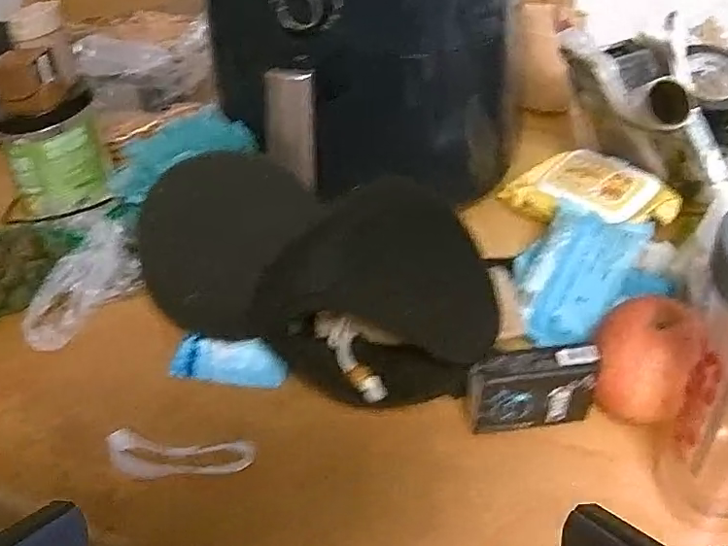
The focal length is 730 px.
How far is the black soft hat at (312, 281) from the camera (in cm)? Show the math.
Actual size ≈ 21.4 cm
Opposite edges: (140, 256), (497, 309)
Apparent size = √((497 - 140)² + (309 - 256)²) = 361 px
Distance from the camera = focal length · actual size / apparent size = 730 · 21.4 / 361 = 43.3 cm
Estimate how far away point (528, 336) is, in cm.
46.8
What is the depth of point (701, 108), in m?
0.467
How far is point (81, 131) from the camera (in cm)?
58.0
